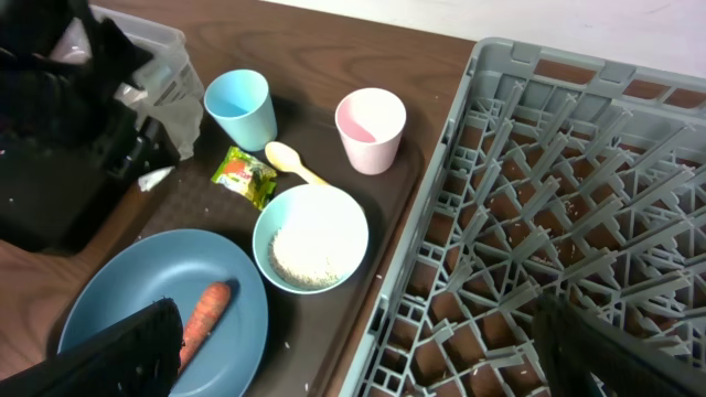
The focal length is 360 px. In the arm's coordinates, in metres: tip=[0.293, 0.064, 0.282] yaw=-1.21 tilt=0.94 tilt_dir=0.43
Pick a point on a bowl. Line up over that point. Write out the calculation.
Bowl: at (314, 210)
Going straight down, the gripper lands at: (377, 375)
Error right in the image ~ -0.066 m
Error up in the image ~ 0.169 m
Image right, in the arm's axes = (cos(yaw), sin(yaw)) = (cos(-1.21), sin(-1.21)) = (0.353, -0.936)
Image up, in the arm's axes = (-sin(yaw), cos(yaw)) = (0.936, 0.353)
Move = error right * image right + error up * image up = -0.066 * (0.353, -0.936) + 0.169 * (0.936, 0.353) = (0.135, 0.121) m
Goal = tip + move = (0.293, 0.064) + (0.135, 0.121) = (0.428, 0.185) m
Length of the move = sqrt(0.135**2 + 0.121**2) = 0.181 m
Lined up before moving (within 0.02 m)? 0.181 >= 0.02, so no
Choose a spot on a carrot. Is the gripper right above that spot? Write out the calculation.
Carrot: at (214, 299)
Going straight down, the gripper lands at: (377, 375)
Error right in the image ~ -0.165 m
Error up in the image ~ 0.069 m
Image right, in the arm's axes = (cos(yaw), sin(yaw)) = (cos(-1.21), sin(-1.21)) = (0.353, -0.936)
Image up, in the arm's axes = (-sin(yaw), cos(yaw)) = (0.936, 0.353)
Move = error right * image right + error up * image up = -0.165 * (0.353, -0.936) + 0.069 * (0.936, 0.353) = (0.006, 0.179) m
Goal = tip + move = (0.293, 0.064) + (0.006, 0.179) = (0.299, 0.243) m
Length of the move = sqrt(0.006**2 + 0.179**2) = 0.179 m
Lined up (within 0.02 m)? 0.179 >= 0.02, so no
